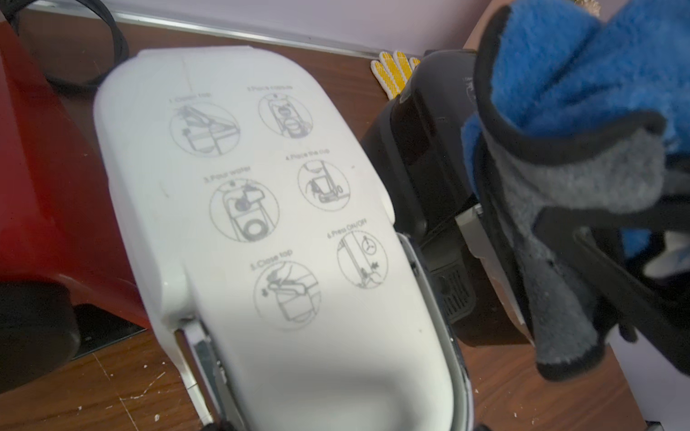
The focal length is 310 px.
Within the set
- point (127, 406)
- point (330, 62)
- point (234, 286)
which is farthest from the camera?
point (330, 62)

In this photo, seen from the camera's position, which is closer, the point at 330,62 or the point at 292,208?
the point at 292,208

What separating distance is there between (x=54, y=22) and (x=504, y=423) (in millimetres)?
717

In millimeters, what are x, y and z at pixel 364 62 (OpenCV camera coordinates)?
(34, -250, 573)

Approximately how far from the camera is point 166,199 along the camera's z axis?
0.331 ft

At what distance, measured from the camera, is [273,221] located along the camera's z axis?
107 millimetres

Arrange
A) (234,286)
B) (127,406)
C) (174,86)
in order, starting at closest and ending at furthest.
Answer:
(234,286) → (174,86) → (127,406)

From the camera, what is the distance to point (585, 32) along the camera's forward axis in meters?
0.126

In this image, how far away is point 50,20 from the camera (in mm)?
368

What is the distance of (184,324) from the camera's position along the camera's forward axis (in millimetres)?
92

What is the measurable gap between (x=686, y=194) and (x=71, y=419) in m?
0.394

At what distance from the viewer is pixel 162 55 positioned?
0.418 ft

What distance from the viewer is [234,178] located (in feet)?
0.361

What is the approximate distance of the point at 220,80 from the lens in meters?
0.129

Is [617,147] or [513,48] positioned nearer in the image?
[617,147]

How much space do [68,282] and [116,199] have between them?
0.277ft

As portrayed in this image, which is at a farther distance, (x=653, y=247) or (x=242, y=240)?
(x=653, y=247)

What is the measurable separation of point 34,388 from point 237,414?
271 millimetres

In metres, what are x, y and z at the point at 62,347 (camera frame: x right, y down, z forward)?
(-0.135, 0.059, 0.138)

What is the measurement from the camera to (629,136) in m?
0.100

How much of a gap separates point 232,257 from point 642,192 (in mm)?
143

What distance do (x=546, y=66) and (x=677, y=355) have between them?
0.378 feet

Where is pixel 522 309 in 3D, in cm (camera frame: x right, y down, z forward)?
(9.6, 4.8, 16.2)
